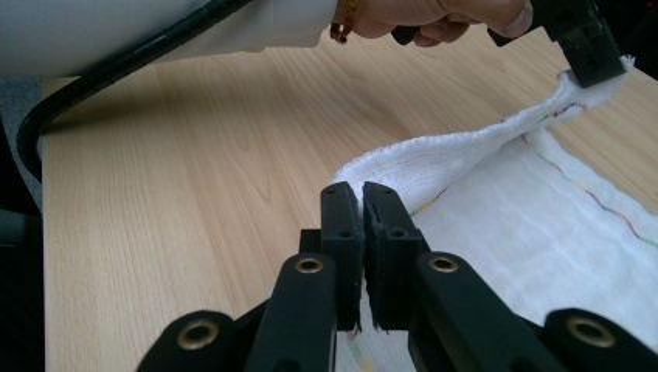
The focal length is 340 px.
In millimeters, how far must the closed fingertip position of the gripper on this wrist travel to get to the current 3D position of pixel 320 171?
133

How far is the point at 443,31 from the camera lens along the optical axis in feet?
0.730

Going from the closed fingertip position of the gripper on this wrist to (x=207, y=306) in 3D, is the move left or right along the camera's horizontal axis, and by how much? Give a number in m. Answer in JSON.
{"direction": "left", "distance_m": 0.073}

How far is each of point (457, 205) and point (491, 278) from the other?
5.5 centimetres

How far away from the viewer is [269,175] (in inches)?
9.27

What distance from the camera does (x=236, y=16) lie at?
0.693 ft

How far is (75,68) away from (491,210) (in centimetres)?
29.1

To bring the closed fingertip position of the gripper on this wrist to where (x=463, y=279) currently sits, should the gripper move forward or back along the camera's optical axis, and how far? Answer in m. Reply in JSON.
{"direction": "back", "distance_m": 0.048}

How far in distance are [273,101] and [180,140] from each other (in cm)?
8.2

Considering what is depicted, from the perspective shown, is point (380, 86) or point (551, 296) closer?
point (551, 296)

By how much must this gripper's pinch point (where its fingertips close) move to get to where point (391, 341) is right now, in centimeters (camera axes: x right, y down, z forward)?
(2.4, 7.5, 6.3)

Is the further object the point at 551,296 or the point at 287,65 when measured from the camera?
the point at 287,65

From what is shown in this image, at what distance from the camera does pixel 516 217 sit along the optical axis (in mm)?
237

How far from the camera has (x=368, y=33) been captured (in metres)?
0.237

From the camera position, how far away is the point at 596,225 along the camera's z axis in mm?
241

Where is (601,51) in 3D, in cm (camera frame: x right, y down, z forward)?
(17.9, -8.8, 21.9)

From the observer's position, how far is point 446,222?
229mm

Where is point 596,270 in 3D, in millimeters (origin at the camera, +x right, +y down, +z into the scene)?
(174, 55, 217)

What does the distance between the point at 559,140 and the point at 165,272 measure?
0.332 metres

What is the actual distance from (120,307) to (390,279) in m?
0.159

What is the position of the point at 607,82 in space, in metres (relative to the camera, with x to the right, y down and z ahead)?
(0.192, -0.071, 0.230)

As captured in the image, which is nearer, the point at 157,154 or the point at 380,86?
the point at 157,154

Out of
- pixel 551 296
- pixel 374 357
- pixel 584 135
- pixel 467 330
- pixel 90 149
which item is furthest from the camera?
pixel 584 135

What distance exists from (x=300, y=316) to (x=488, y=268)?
0.617 feet

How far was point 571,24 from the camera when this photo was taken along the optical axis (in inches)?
8.65

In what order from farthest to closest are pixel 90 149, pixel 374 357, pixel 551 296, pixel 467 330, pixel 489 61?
pixel 489 61 → pixel 90 149 → pixel 551 296 → pixel 374 357 → pixel 467 330

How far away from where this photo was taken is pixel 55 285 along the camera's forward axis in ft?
0.569
